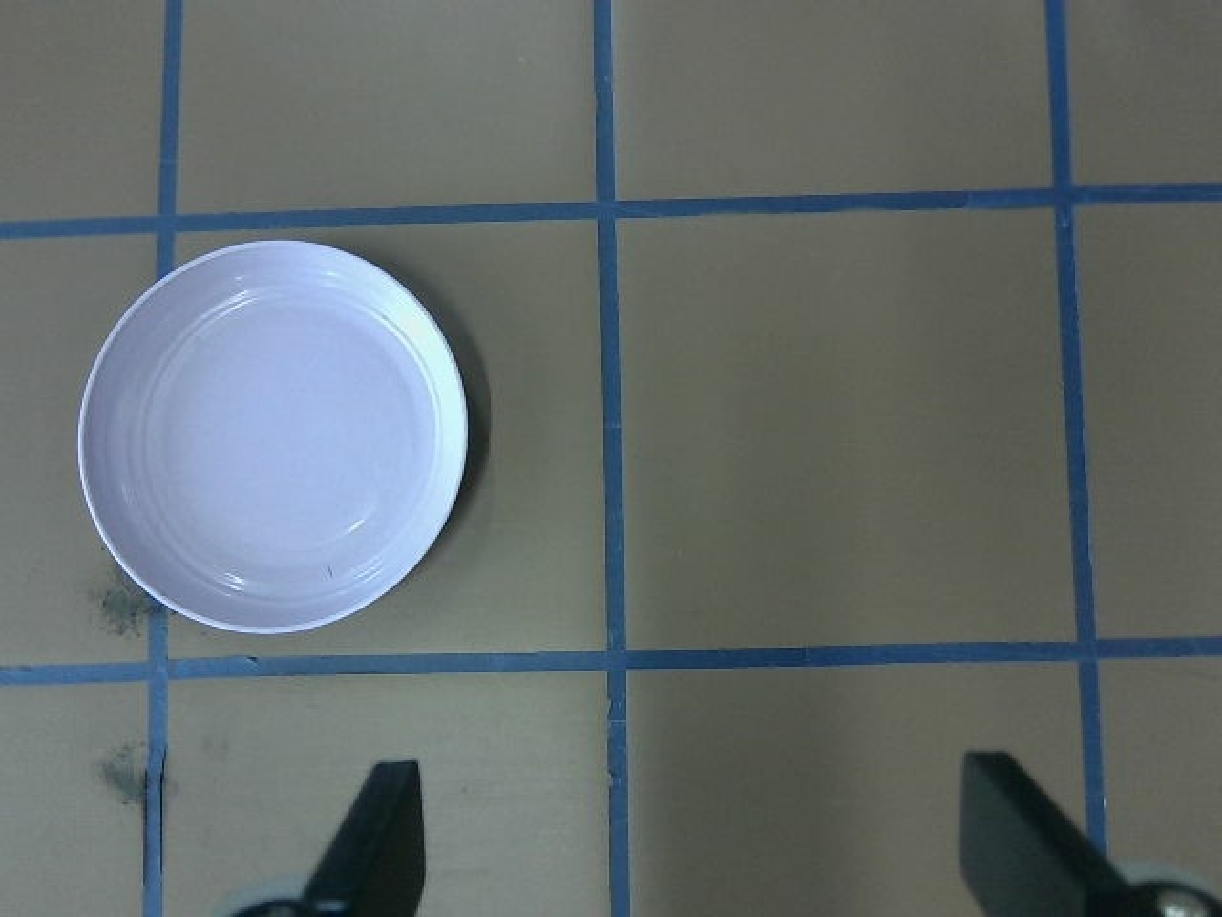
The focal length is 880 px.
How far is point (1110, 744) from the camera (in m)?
0.442
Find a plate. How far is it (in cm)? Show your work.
Pixel: (273, 430)
Opposite edges: (132, 577), (413, 296)
Apparent span = √((413 − 132)² + (577 − 296)²) = 397 px
True span ≈ 19.8 cm
Distance from the camera = focal length × true span / apparent span = 880 × 19.8 / 397 = 43.9 cm
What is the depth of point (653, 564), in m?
0.456
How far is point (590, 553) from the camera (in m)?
0.457
